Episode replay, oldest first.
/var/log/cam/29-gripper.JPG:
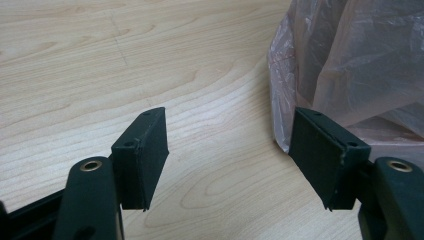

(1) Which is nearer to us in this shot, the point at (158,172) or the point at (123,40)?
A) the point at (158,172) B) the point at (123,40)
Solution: A) the point at (158,172)
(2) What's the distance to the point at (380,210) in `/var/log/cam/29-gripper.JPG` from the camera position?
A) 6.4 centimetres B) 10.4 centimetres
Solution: A) 6.4 centimetres
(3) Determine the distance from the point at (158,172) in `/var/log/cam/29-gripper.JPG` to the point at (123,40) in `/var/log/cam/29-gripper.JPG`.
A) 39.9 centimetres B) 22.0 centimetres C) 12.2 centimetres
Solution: B) 22.0 centimetres
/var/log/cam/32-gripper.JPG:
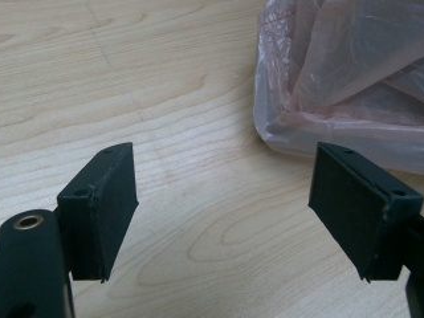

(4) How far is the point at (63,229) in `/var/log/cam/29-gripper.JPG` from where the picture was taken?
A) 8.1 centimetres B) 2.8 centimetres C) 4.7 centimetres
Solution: C) 4.7 centimetres
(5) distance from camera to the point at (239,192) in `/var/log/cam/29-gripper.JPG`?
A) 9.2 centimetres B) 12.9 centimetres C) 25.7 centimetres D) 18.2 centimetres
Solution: D) 18.2 centimetres
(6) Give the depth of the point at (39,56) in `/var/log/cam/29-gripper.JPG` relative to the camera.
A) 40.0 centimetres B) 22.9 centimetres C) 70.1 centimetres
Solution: B) 22.9 centimetres
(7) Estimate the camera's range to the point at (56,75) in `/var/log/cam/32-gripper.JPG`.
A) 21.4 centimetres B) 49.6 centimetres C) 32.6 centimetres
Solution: A) 21.4 centimetres
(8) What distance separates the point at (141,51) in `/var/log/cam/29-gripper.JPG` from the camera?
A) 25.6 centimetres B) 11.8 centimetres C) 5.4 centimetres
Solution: A) 25.6 centimetres
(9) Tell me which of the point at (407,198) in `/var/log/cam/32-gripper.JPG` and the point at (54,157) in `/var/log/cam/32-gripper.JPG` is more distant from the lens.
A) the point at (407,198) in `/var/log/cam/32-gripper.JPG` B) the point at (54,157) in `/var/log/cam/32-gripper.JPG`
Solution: B) the point at (54,157) in `/var/log/cam/32-gripper.JPG`
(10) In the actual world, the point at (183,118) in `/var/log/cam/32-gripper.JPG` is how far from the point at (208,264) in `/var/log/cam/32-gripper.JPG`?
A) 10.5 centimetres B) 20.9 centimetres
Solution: A) 10.5 centimetres
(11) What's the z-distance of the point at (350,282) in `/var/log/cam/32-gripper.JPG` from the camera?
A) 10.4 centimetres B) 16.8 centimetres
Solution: B) 16.8 centimetres
